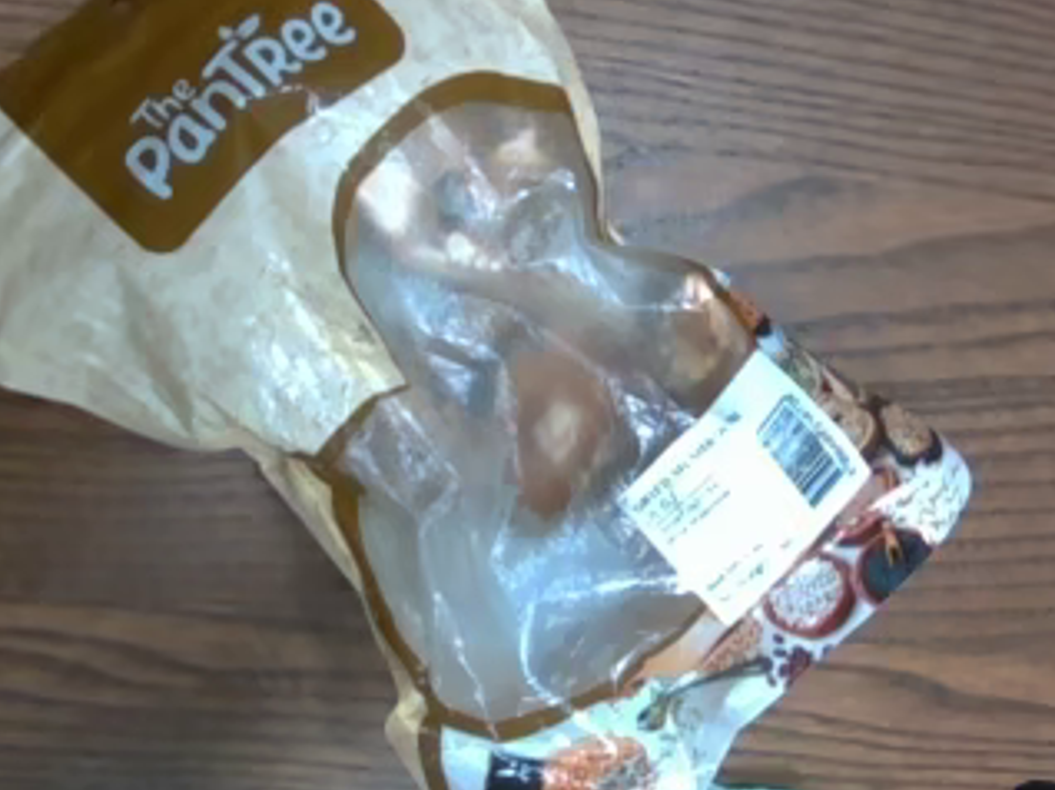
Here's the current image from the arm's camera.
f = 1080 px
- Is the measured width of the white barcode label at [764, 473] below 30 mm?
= no
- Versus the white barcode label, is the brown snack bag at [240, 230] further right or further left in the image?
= left
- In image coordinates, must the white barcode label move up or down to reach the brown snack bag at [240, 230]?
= up
